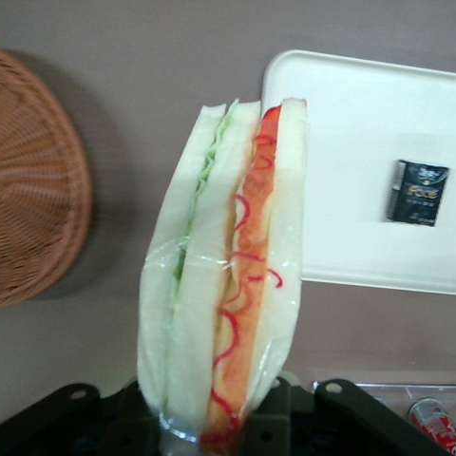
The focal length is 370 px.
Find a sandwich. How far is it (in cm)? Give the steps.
Pixel: (220, 284)
Opposite edges: (142, 272), (301, 278)
Apparent size = sqrt((301 - 142)**2 + (278 - 272)**2) = 159 px
Physical size ~ 4.8 cm
Distance = focal length * physical size / apparent size = 370 * 4.8 / 159 = 11.2 cm
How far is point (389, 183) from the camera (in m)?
0.452
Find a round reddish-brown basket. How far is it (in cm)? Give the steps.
Pixel: (24, 170)
Opposite edges: (26, 68), (26, 298)
Apparent size = 298 - 68 = 230 px
Physical size ~ 24.4 cm
Distance = focal length * physical size / apparent size = 370 * 24.4 / 230 = 39.3 cm
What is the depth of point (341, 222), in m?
0.463
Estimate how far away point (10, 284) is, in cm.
42.8
